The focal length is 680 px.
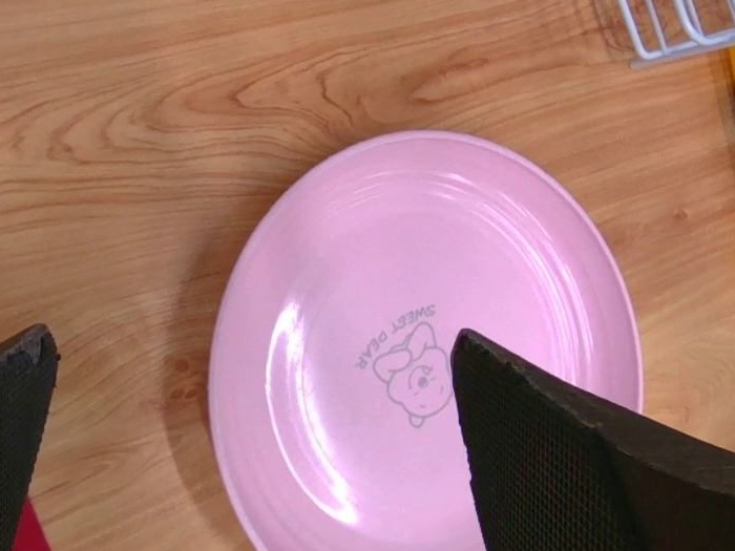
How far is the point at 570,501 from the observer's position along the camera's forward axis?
98mm

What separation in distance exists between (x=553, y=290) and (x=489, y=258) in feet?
0.11

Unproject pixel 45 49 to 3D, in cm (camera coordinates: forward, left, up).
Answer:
(23.7, 12.0, 8.5)

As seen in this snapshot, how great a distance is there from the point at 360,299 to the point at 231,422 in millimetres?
74

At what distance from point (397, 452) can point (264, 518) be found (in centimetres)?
6.7

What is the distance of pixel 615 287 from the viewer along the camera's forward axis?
12.71 inches

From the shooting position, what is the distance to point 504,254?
316mm

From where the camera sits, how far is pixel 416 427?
295mm

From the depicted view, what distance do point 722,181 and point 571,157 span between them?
0.346 feet

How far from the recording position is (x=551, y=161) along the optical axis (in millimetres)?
349

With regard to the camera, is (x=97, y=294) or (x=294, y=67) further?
(x=294, y=67)

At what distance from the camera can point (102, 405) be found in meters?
0.24

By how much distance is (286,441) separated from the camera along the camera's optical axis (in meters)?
0.27

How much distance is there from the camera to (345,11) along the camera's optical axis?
0.984 ft

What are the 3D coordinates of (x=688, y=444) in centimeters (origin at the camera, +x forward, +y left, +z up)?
(9.4, -4.0, -2.1)

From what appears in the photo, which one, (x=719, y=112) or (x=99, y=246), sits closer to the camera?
(x=99, y=246)

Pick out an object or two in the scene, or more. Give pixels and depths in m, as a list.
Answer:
- pink plate (426, 361): 0.301 m

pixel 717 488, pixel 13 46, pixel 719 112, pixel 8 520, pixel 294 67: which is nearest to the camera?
pixel 717 488
